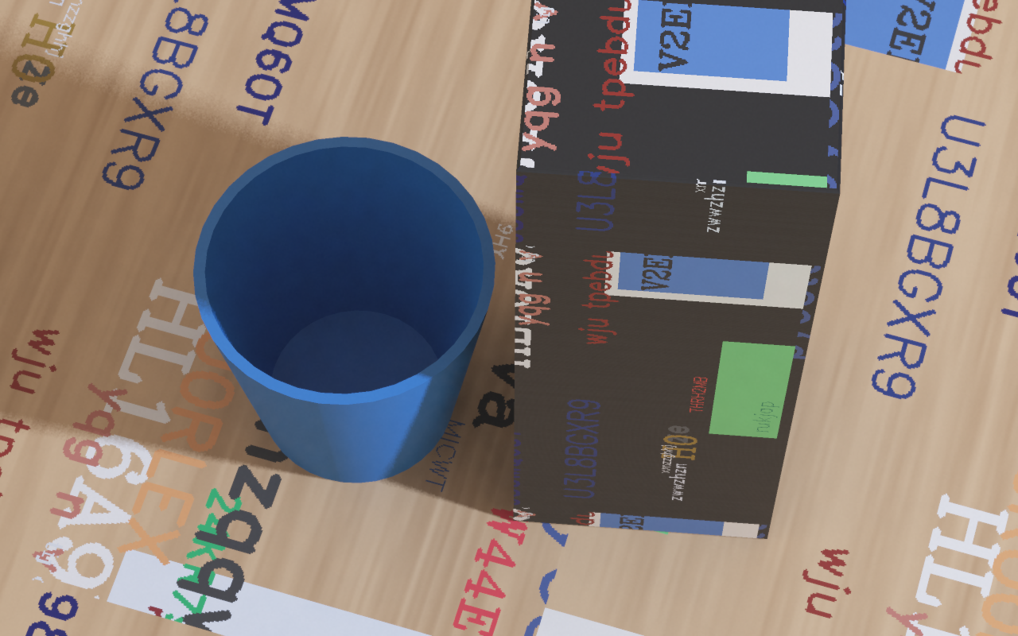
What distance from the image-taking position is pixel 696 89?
64.1cm

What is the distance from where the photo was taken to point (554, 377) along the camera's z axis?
723 millimetres

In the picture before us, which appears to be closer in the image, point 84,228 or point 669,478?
point 669,478

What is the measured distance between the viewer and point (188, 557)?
80.3 centimetres

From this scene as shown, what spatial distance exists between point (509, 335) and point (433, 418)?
0.059 metres

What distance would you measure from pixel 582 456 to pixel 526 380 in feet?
0.152

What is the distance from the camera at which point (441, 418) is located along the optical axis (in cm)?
79.3

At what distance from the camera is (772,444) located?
74.9 centimetres

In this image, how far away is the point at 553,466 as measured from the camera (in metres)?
0.771

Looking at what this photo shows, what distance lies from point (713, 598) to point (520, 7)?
7.68 inches

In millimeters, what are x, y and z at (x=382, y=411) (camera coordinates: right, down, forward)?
(-32, 24, 750)

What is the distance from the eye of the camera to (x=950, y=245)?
0.846 meters

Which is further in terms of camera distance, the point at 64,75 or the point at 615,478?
the point at 64,75

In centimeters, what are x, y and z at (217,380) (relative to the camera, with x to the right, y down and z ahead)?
(-8.2, 1.7, 82.6)

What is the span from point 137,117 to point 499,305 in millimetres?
123

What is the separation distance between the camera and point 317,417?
29.62 inches

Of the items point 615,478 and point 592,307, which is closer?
point 592,307
